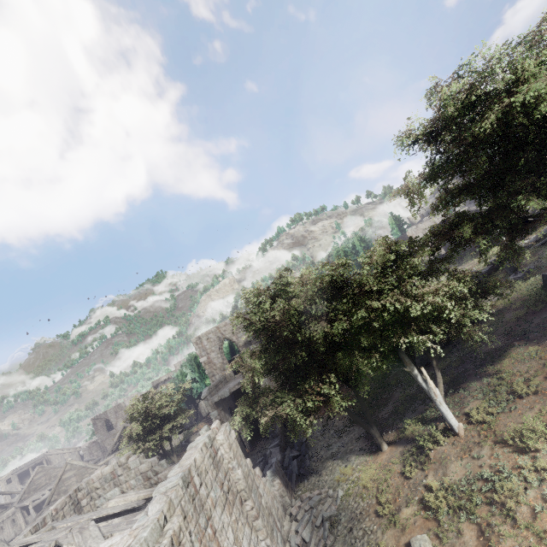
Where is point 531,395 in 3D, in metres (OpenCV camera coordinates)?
(9.78, 4.62, 10.38)

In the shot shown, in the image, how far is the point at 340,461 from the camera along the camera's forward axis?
1547 centimetres

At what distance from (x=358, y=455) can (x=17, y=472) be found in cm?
7481

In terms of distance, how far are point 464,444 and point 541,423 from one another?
2.53 metres

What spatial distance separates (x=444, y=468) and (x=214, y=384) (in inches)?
665

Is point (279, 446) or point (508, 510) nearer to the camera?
point (508, 510)

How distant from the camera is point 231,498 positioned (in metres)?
9.79

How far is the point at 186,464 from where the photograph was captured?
28.6 feet

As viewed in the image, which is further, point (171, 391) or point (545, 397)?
point (171, 391)

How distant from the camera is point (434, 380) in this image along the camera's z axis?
15648mm

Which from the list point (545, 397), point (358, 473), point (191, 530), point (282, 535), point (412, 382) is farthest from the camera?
point (412, 382)

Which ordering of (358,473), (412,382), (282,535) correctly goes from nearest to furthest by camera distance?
(282,535) < (358,473) < (412,382)

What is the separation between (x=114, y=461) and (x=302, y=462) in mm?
11204

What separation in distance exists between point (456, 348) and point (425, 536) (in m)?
12.1

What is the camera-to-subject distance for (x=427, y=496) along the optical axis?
9469 millimetres

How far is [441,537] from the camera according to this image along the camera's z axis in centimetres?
824

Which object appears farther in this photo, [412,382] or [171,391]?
[171,391]

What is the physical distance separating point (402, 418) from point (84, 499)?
17.8m

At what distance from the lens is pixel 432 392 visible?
427 inches

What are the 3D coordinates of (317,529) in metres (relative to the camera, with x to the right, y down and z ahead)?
(1.90, 11.04, 11.80)

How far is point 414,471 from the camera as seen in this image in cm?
1090

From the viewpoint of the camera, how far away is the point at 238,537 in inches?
354

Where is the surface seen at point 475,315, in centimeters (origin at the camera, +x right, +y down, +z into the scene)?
(782, 164, 1058)
